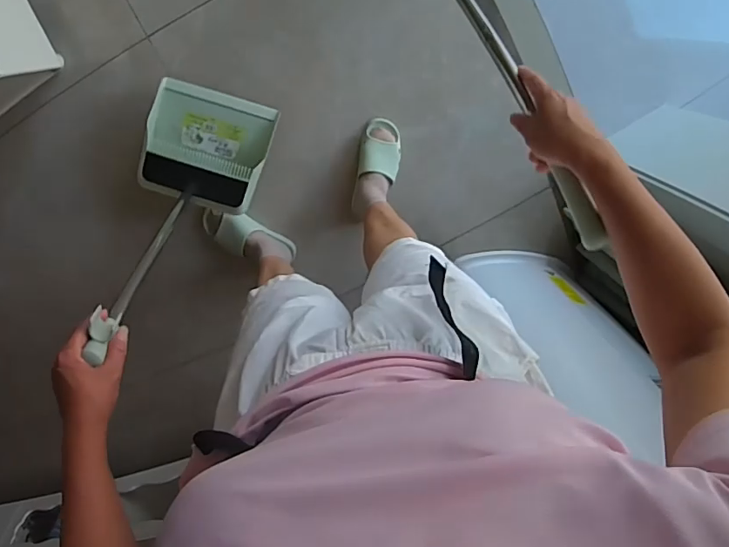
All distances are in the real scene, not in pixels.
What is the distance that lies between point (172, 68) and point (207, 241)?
0.42 meters

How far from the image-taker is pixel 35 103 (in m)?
1.01

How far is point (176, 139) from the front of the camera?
3.570 feet

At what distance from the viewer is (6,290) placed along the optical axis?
1256mm

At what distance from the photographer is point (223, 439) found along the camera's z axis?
405 mm

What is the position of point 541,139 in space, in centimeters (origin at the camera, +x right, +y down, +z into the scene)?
(17.0, -12.0, 47.7)

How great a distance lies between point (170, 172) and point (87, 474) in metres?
0.74

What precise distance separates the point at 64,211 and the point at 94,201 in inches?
3.77

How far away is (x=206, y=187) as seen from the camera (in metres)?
1.06

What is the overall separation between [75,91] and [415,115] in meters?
0.80

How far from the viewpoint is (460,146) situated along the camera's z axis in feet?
4.12

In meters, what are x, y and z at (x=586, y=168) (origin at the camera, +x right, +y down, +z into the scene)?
(0.198, -0.085, 0.438)

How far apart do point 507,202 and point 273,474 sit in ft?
3.78

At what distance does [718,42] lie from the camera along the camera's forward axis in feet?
3.87

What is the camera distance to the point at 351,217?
49.76 inches

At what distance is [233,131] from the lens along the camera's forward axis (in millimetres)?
1118

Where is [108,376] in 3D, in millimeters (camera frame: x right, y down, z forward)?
(-255, 114, 496)
